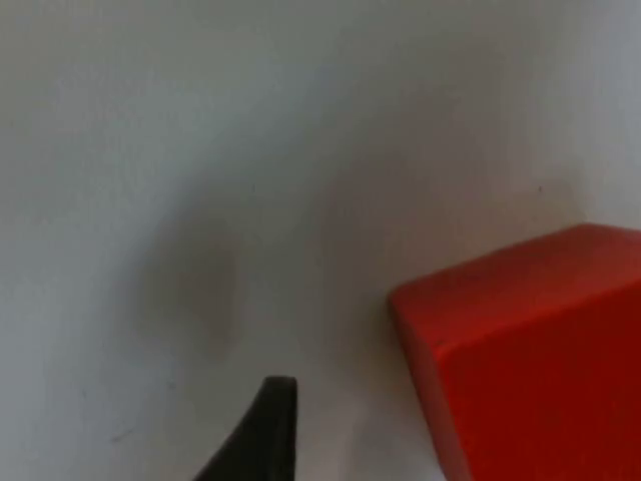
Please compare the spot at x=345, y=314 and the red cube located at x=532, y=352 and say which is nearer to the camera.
The red cube located at x=532, y=352.
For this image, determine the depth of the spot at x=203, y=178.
About 14.1 centimeters.
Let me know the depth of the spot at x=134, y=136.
About 13.9 centimeters.
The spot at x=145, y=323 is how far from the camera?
About 14.3 centimeters.
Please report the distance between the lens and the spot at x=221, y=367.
About 14.4 centimeters.
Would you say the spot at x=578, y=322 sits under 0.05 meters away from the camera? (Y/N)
N.
